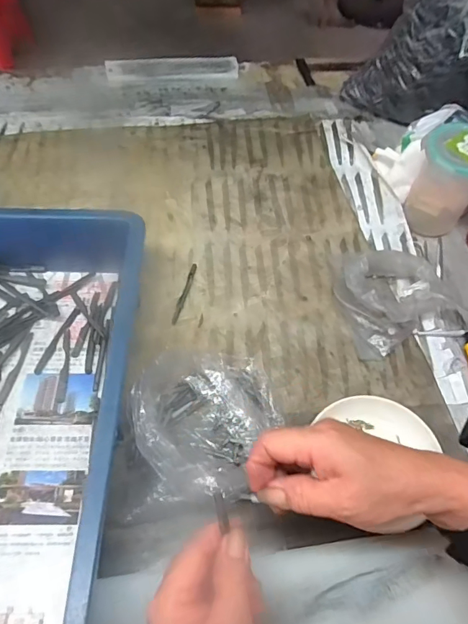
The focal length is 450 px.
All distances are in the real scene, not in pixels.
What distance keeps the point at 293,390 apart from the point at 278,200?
10.52 inches

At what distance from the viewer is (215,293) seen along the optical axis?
1.678 feet

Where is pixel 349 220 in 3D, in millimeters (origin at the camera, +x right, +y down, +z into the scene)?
(143, -110, 580)

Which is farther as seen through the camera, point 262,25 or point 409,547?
point 262,25

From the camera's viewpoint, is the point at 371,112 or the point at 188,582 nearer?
the point at 188,582

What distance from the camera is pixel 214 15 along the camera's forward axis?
2404 millimetres

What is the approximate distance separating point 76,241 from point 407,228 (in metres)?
0.39

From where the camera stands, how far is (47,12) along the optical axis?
243.6 cm

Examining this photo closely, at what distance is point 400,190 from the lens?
1.934 feet

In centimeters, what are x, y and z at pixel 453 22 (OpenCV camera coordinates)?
(26.5, -34.4, 59.5)

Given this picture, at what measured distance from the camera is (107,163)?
2.004 ft

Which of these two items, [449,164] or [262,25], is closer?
[449,164]

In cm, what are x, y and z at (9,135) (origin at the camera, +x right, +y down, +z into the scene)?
(-29.9, -23.0, 63.3)

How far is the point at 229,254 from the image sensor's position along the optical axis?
544mm

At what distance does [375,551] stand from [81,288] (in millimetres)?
381

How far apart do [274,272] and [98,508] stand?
328 millimetres

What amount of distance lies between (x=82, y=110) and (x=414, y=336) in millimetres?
539

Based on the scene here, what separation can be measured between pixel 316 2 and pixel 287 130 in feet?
6.49

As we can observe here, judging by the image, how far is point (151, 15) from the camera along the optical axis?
2.48 metres

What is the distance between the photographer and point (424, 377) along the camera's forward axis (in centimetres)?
45.1

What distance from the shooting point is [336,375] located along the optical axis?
451 mm

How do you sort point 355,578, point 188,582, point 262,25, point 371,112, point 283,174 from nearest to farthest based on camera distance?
point 188,582, point 355,578, point 283,174, point 371,112, point 262,25

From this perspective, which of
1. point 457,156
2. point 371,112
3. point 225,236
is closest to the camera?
point 457,156
